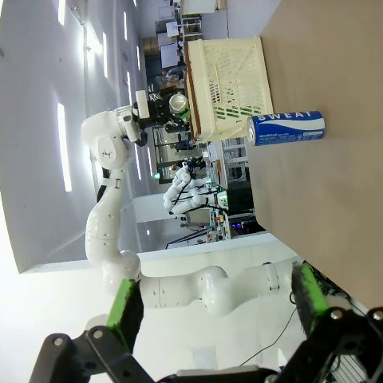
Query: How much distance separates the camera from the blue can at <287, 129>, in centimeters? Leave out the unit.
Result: 45.9
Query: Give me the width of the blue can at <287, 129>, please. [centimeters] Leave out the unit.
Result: 4.9
